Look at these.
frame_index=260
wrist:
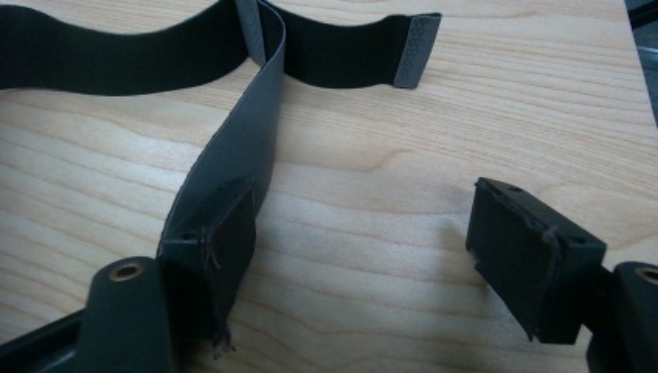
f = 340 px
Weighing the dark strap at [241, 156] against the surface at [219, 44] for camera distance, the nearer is the dark strap at [241, 156].
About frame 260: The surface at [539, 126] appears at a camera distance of 13.0 centimeters.
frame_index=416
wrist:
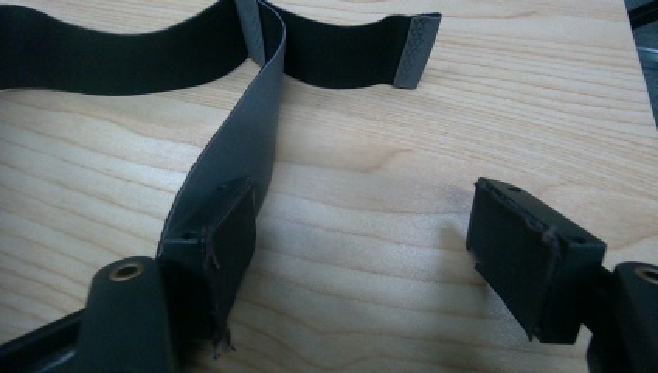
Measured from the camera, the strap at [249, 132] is 8.7 centimeters away.
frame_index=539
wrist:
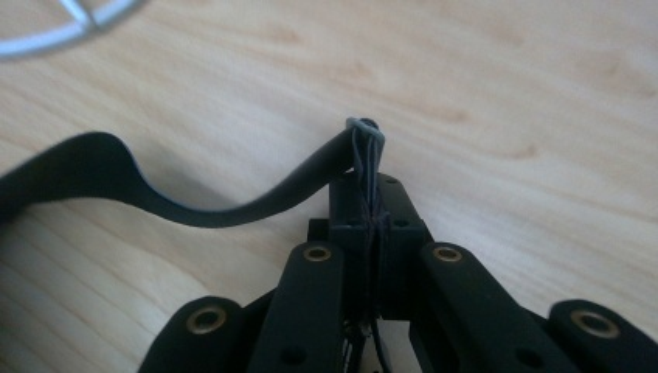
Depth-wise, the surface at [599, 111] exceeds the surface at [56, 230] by 4.1 centimeters.
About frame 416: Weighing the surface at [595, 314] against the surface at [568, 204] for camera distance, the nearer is the surface at [595, 314].
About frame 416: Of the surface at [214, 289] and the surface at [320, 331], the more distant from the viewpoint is the surface at [320, 331].
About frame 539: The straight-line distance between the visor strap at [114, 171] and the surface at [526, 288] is 15.5 centimeters.
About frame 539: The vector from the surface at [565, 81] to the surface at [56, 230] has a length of 22.5 centimeters.
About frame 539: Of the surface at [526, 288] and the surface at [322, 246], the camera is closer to the surface at [322, 246].
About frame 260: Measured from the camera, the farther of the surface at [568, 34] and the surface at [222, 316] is the surface at [568, 34].
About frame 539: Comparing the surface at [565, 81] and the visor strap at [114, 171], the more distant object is the surface at [565, 81].
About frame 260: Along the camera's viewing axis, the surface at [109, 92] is 13.7 centimeters out.
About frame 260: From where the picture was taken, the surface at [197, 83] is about 14.0 centimeters away.
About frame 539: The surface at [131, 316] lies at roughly 10.9 centimeters from the camera.
